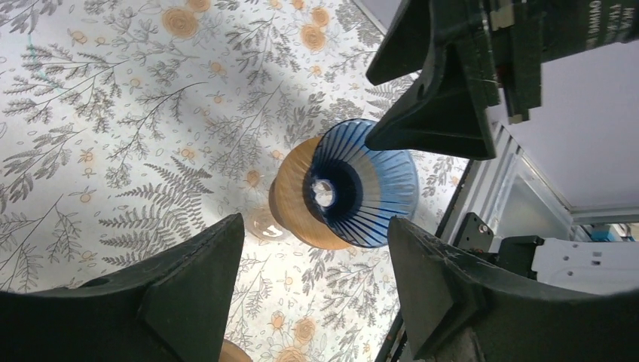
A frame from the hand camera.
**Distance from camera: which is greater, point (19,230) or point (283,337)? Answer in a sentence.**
That would be point (283,337).

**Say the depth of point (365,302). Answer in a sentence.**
Its depth is about 44.7 centimetres.

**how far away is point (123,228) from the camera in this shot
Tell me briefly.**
33.2 centimetres or so.

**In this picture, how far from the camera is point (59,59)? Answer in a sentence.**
Point (59,59) sits about 33.0 centimetres away.

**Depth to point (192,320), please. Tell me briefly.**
9.1 centimetres from the camera.

